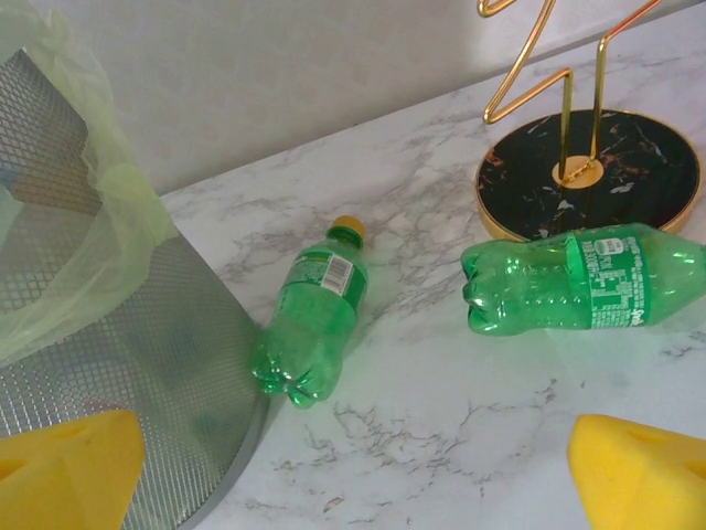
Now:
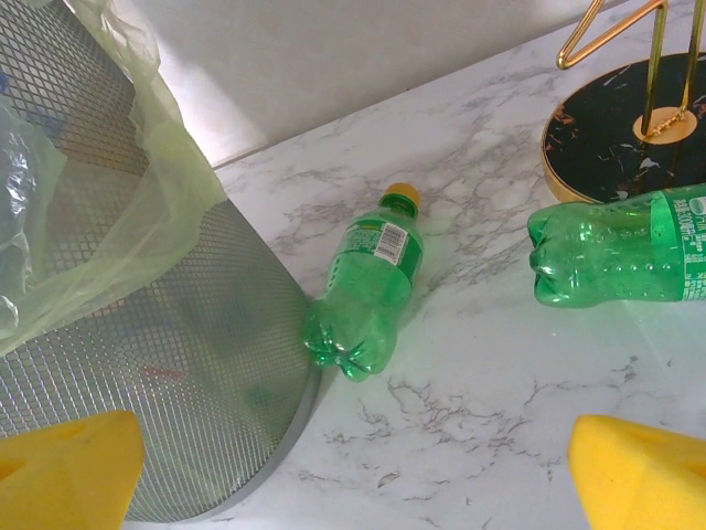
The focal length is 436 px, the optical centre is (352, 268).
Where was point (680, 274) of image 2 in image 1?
[588, 306]
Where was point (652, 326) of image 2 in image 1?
[569, 351]
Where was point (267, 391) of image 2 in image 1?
[214, 421]
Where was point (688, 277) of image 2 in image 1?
[595, 309]
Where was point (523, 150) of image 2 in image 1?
[460, 187]
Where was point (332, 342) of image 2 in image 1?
[280, 371]
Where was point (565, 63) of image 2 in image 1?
[490, 119]
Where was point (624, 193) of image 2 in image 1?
[545, 231]
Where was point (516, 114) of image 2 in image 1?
[454, 153]
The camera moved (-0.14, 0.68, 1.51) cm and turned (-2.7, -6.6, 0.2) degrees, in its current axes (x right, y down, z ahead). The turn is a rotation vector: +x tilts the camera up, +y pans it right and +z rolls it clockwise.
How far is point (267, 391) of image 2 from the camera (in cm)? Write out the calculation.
Same point in image 1: (214, 421)
Lens distortion: small
Without the rotation = (214, 421) rotated by (2.7, 6.6, -0.2) degrees = (270, 395)
Parallax in y = 395 − 391 = 4 px, too small to triangulate
Estimated depth ≈ 27.3 cm
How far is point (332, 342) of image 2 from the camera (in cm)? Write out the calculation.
Same point in image 1: (280, 371)
Lens distortion: small
Without the rotation = (280, 371) rotated by (2.7, 6.6, -0.2) degrees = (332, 349)
Parallax in y = 349 − 342 = 7 px, too small to triangulate
Estimated depth ≈ 26.8 cm
